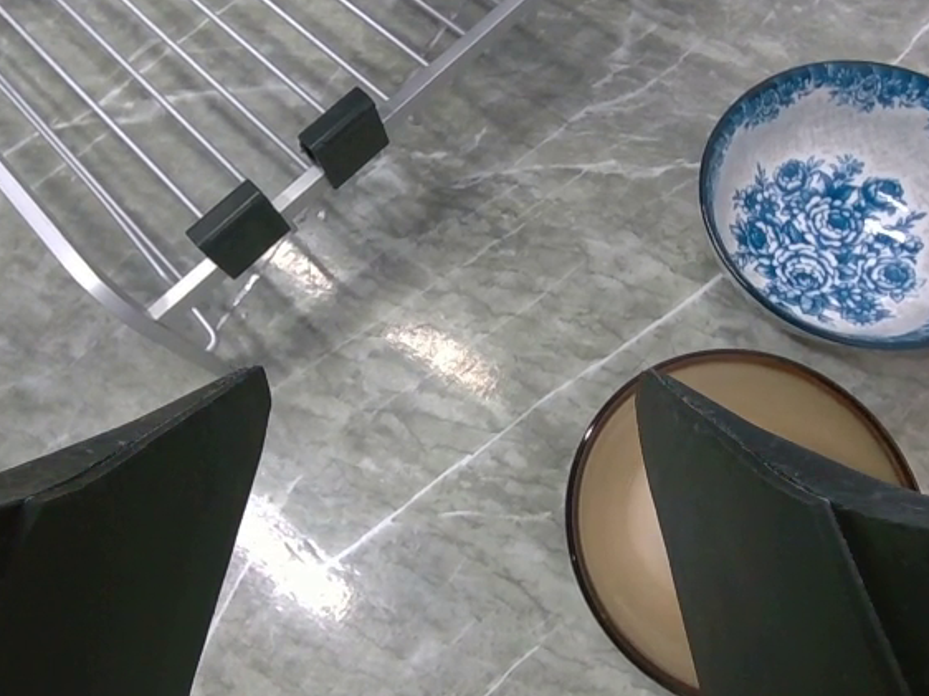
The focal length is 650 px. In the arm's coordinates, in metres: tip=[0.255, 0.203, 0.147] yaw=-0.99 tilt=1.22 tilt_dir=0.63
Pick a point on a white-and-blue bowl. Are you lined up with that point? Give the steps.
White-and-blue bowl: pixel (845, 169)
Going straight down, the gripper lands at: (499, 456)
Gap right in the image ~ 0.155 m
Gap up in the image ~ 0.121 m
Image right, in the arm's axes = (cos(yaw), sin(yaw)) = (cos(-0.99), sin(-0.99)) = (0.549, -0.836)
Image up, in the arm's axes = (-sin(yaw), cos(yaw)) = (0.836, 0.549)
Move = gap right * image right + gap up * image up = 0.155 * (0.549, -0.836) + 0.121 * (0.836, 0.549) = (0.186, -0.063) m
New position = tip + move = (0.255, 0.203) + (0.186, -0.063) = (0.441, 0.140) m
Length of the move = sqrt(0.186**2 + (-0.063)**2) = 0.196 m
Lined up (within 0.02 m)? 0.196 >= 0.02, so no
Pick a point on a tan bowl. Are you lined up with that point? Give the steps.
Tan bowl: pixel (617, 549)
Going straight down, the gripper lands at: (499, 456)
Gap right in the image ~ 0.043 m
Gap up in the image ~ -0.037 m
Image right, in the arm's axes = (cos(yaw), sin(yaw)) = (cos(-0.99), sin(-0.99)) = (0.549, -0.836)
Image up, in the arm's axes = (-sin(yaw), cos(yaw)) = (0.836, 0.549)
Move = gap right * image right + gap up * image up = 0.043 * (0.549, -0.836) + (-0.037) * (0.836, 0.549) = (-0.007, -0.056) m
New position = tip + move = (0.255, 0.203) + (-0.007, -0.056) = (0.248, 0.147) m
Length of the move = sqrt((-0.007)**2 + (-0.056)**2) = 0.056 m
Lined up (within 0.02 m)? 0.056 >= 0.02, so no
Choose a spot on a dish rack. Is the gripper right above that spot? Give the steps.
Dish rack: pixel (316, 28)
Going straight down, the gripper lands at: (499, 456)
Gap right in the image ~ -0.100 m
Gap up in the image ~ 0.233 m
Image right, in the arm's axes = (cos(yaw), sin(yaw)) = (cos(-0.99), sin(-0.99)) = (0.549, -0.836)
Image up, in the arm's axes = (-sin(yaw), cos(yaw)) = (0.836, 0.549)
Move = gap right * image right + gap up * image up = -0.100 * (0.549, -0.836) + 0.233 * (0.836, 0.549) = (0.140, 0.212) m
New position = tip + move = (0.255, 0.203) + (0.140, 0.212) = (0.395, 0.415) m
Length of the move = sqrt(0.140**2 + 0.212**2) = 0.254 m
Lined up (within 0.02 m)? 0.254 >= 0.02, so no
